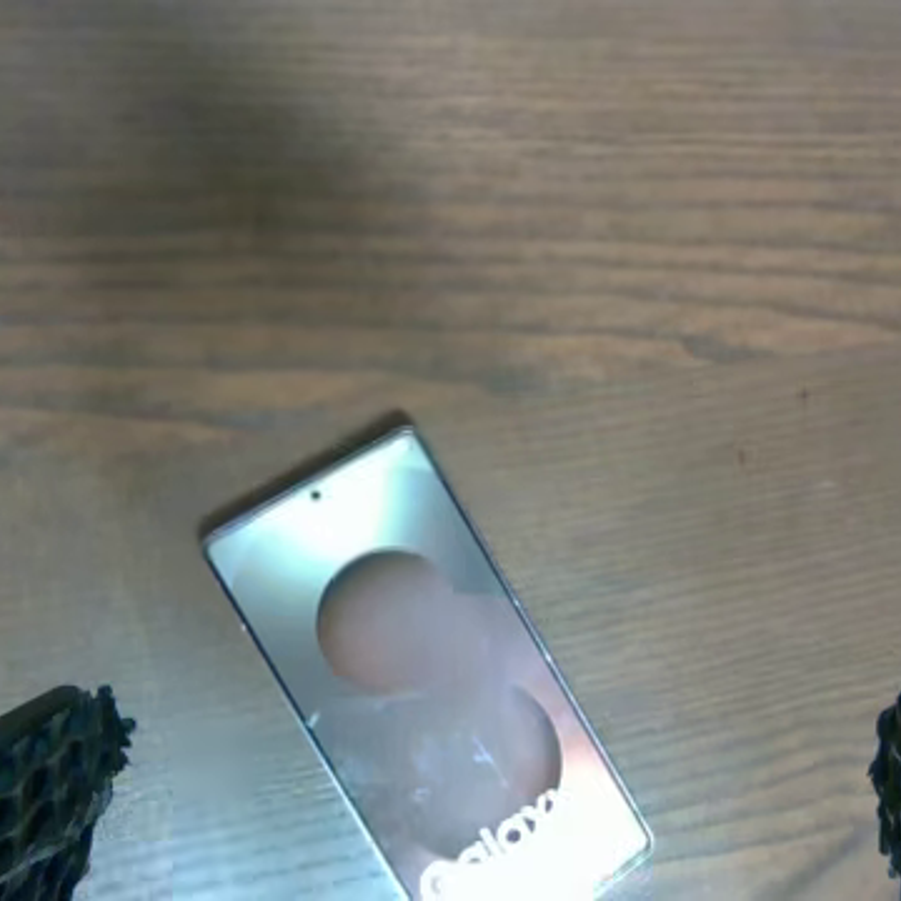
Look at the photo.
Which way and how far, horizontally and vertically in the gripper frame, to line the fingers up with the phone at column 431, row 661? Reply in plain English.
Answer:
The alignment correction needed for the phone at column 431, row 661 in the tool frame is 2.1 centimetres to the left and 10.3 centimetres down.
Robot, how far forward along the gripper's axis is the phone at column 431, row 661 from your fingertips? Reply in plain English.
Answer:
For the fingertips to be even with the phone at column 431, row 661, the arm must advance 13.3 centimetres.
